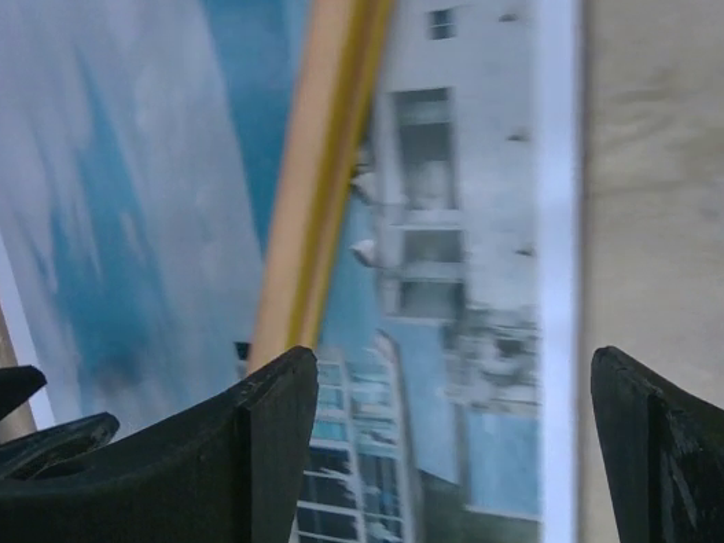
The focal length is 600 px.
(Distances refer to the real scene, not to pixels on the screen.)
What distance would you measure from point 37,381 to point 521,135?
0.825 feet

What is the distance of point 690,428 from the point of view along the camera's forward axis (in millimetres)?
84

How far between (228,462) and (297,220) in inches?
5.87

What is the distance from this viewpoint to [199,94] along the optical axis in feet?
0.858

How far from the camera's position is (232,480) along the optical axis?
97 millimetres

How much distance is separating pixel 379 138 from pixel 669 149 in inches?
4.15

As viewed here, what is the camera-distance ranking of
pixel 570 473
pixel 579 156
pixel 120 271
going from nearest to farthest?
pixel 579 156
pixel 570 473
pixel 120 271

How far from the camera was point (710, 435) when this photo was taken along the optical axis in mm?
81

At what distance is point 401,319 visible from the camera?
24.6 cm

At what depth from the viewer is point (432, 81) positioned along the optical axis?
0.218 metres

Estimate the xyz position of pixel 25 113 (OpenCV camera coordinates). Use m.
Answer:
(-0.152, -0.072, 0.305)

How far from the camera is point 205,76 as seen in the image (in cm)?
25.8

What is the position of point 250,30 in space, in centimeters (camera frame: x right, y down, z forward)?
(-4.2, -9.3, 24.5)

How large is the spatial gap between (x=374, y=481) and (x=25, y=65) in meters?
0.245

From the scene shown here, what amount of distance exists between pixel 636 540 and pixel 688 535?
0.093ft

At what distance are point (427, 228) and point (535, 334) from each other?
58 mm

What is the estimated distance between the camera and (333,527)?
29.1 cm

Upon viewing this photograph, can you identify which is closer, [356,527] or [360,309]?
[360,309]

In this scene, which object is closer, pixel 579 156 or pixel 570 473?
pixel 579 156

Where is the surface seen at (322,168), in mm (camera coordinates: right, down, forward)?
(-14, -38, 227)

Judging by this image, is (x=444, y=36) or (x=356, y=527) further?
(x=356, y=527)

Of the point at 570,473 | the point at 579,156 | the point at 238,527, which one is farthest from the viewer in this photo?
the point at 570,473

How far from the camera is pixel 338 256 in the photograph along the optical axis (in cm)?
25.2
